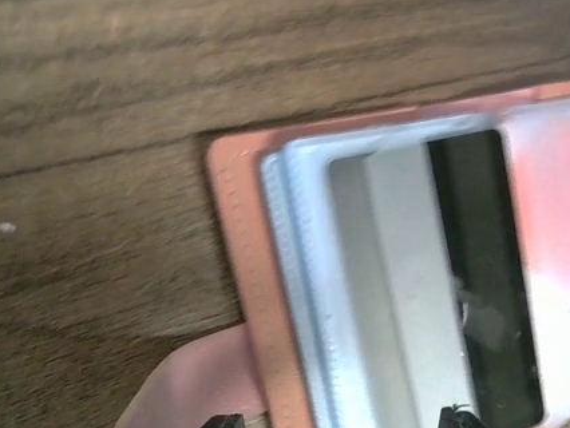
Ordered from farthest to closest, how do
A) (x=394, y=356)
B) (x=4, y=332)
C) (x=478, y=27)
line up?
(x=478, y=27), (x=394, y=356), (x=4, y=332)

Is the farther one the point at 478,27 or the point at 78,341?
the point at 478,27

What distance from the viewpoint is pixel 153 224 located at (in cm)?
11.4

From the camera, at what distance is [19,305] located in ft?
0.340

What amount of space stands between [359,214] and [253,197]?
2.5cm

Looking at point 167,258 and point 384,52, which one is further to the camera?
point 384,52

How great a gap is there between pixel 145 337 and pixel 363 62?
0.279 ft

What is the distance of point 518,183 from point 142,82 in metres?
0.098

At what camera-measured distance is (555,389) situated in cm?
14.4

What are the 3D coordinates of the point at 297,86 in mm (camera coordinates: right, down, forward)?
(3, -30, 128)

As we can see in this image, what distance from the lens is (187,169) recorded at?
11.7 cm

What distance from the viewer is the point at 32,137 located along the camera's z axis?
0.106 meters

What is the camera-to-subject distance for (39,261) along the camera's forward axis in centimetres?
10.5

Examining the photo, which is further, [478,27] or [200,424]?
[478,27]

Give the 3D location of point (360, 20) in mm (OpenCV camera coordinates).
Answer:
(20, -49, 136)

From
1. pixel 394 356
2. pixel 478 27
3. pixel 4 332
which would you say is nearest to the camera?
pixel 4 332

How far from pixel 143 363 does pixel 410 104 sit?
93mm

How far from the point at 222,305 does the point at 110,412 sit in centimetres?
3.2

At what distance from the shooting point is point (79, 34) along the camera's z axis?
11.0 cm

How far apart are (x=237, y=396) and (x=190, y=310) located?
22 mm

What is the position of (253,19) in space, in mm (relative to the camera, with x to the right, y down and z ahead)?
(-7, -44, 125)

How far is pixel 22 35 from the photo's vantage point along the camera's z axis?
106 millimetres

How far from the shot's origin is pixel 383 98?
13.8cm
